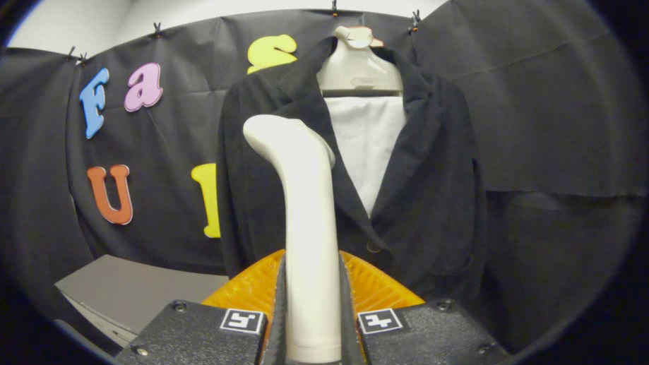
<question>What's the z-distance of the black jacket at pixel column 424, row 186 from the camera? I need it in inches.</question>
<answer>Its depth is about 12.0 inches.</answer>
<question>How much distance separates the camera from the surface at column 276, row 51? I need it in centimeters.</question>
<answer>The depth is 69.1 centimeters.</answer>
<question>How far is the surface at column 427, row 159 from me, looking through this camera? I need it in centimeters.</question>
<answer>That's 30.3 centimeters.</answer>
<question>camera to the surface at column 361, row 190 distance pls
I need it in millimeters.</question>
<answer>Roughly 297 millimeters from the viewpoint.</answer>
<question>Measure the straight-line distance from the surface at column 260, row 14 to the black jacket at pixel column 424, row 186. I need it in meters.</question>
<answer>About 0.950 meters, straight-line.</answer>
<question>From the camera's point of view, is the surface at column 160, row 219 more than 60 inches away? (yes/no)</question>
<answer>No</answer>
